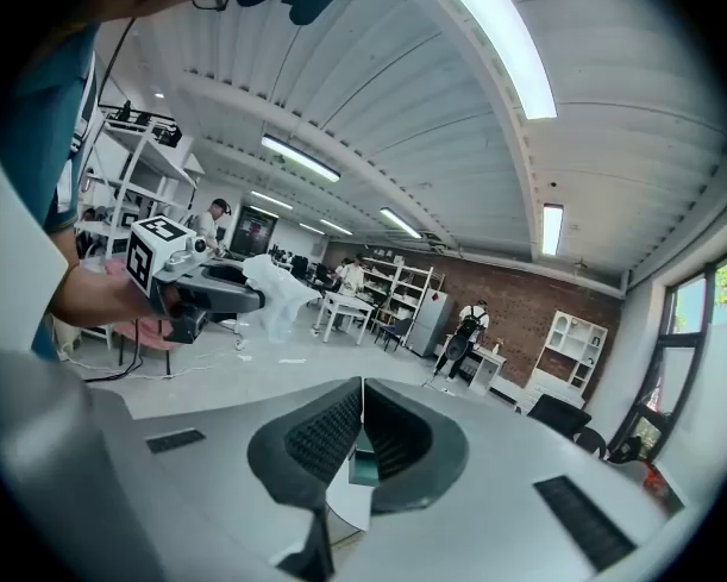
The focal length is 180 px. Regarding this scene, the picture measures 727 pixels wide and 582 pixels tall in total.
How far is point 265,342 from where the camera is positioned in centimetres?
232.4

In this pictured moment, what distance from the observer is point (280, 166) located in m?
3.257

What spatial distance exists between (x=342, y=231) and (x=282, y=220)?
1.994 metres

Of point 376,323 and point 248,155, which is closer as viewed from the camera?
point 248,155

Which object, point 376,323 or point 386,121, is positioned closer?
point 386,121

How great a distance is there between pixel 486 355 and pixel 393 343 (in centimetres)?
204.2

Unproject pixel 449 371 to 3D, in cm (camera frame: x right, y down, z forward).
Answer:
(174.9, 165.7, 330.4)

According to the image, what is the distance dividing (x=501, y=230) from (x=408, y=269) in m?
2.374

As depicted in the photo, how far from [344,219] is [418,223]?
2.509m

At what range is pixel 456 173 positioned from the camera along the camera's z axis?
188.8cm

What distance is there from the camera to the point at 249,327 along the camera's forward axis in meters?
2.494

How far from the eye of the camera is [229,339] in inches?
77.87

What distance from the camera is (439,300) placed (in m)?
3.799

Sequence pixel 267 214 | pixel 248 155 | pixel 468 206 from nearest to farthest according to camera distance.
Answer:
pixel 468 206
pixel 248 155
pixel 267 214

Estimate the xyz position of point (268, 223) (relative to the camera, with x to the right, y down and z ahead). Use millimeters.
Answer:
(-3125, -2227, 5283)

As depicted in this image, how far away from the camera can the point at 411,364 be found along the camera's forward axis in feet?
10.736

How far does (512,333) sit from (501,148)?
3.290m

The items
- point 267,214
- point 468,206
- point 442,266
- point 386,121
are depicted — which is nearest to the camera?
point 386,121

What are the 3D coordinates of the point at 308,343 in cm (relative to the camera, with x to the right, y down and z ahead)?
(-88.7, 85.3, 279.1)

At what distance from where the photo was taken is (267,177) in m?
3.956

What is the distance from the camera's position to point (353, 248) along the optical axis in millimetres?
5873

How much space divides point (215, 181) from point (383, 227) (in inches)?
223.74

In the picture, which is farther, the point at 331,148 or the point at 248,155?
the point at 248,155
